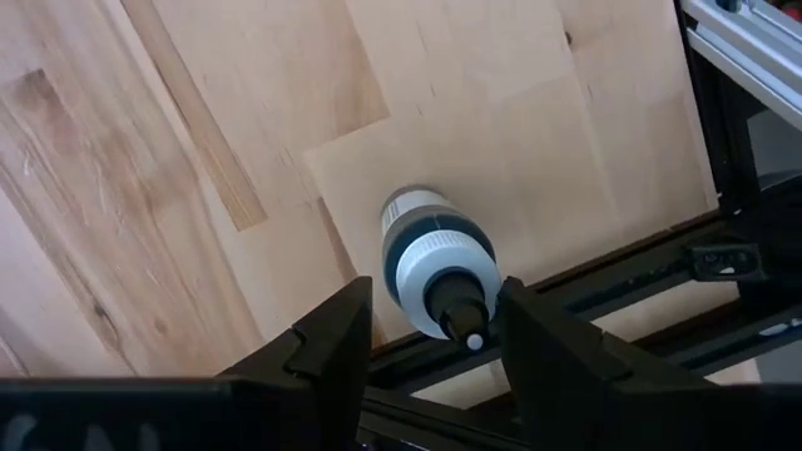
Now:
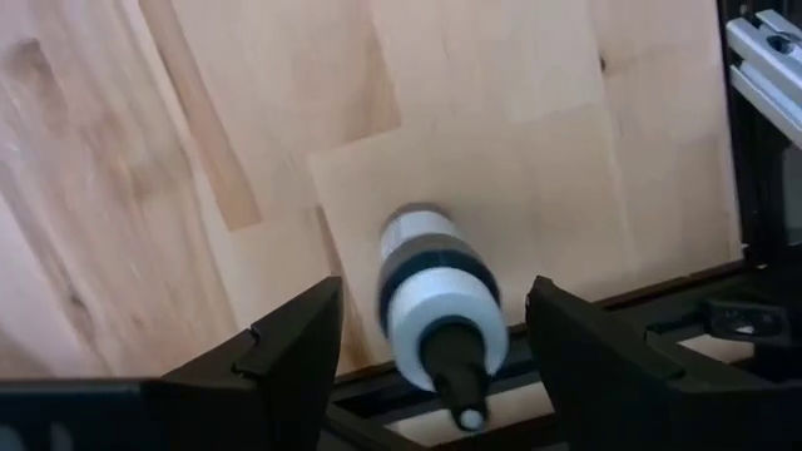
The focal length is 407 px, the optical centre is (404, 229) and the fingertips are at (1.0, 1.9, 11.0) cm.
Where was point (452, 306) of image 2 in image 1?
[449, 259]
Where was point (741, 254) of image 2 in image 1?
[717, 203]
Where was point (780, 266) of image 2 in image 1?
[753, 210]
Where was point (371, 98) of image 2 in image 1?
[358, 90]
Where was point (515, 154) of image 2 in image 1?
[496, 131]
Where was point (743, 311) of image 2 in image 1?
[722, 253]
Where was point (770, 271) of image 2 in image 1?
[744, 215]
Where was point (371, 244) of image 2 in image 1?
[373, 228]
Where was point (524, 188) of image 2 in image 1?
[507, 161]
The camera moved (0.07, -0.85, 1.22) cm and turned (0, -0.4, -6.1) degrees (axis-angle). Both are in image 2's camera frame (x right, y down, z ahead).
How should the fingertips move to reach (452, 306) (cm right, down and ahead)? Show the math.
Same point in image 1: (449, 259)
Lens distortion: small
With the camera's turn undone = (449, 259) rotated by (0, 0.4, 6.1) degrees = (448, 264)
Disparity in y = 264 - 306 = -42 px
Pixels from centre = 264 - 229 = 35 px
Depth = (focal length * move down - pixels from centre * move ahead) / disparity = (407 * (-0.85) - 35 * 1.22) / (-42) = (-345.95 - 42.7) / (-42) = -388.65 / (-42) = 9.3 cm
Right of the camera = (x - centre x) * depth / focal length = (452 - 404) * 9.3 / 407 = 1.1 cm
Down from the camera = (y - centre y) * depth / focal length = (306 - 229) * 9.3 / 407 = 1.8 cm
Offset = (right, down, depth) - fingertips = (1.1, 1.8, 9.3) - (1.0, 1.9, 11.0) = (0.1, -0.1, -1.7) cm
Would closing now pinch that exact spot? yes
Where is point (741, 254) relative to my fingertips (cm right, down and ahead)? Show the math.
Same point in image 1: (717, 203)
Lens distortion: small
With the camera's turn undone = (717, 203) rotated by (0, 0.4, 6.1) degrees = (723, 237)
Disparity in x = 723 - 741 = -18 px
Pixels from centre = 723 - 404 = 319 px
Depth = (focal length * move right - pixels from centre * move ahead) / disparity = (407 * 0.07 - 319 * 1.22) / (-18) = (28.49 - 389.18) / (-18) = -360.69 / (-18) = 20.0 cm
Right of the camera ≈ 16.8 cm
Down from the camera ≈ 1.3 cm
Offset = (right, down, depth) - fingertips = (16.8, 1.3, 20.0) - (1.0, 1.9, 11.0) = (15.8, -0.6, 9.0) cm
Would closing now pinch that exact spot? no
